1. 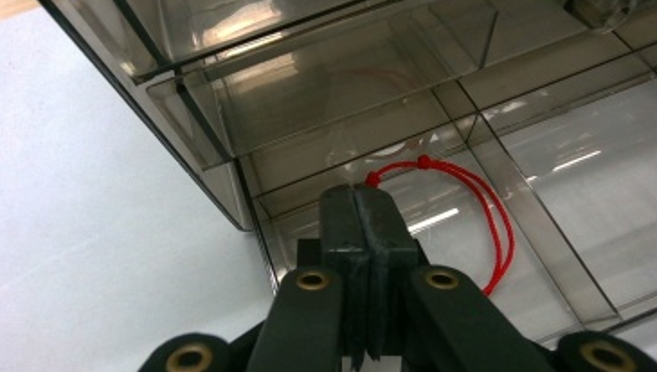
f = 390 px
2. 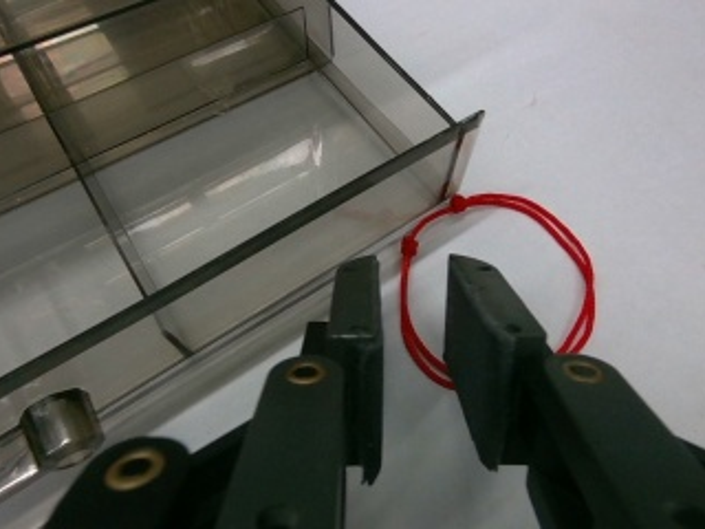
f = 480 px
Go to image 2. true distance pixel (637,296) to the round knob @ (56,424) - 0.13 m
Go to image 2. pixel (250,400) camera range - 0.11 m
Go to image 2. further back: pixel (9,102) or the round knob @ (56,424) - pixel (9,102)
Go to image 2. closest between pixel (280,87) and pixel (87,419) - pixel (87,419)
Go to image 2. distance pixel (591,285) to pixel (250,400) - 0.09 m
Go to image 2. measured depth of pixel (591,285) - 0.12 m
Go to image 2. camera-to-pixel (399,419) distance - 0.10 m
